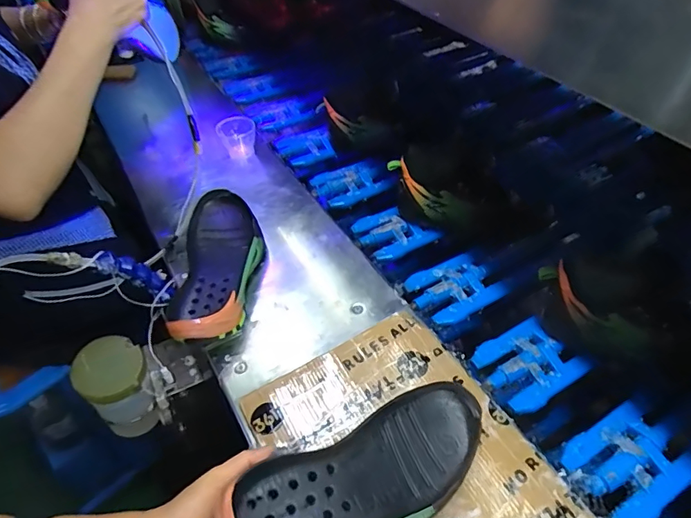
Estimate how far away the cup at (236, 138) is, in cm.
78.6
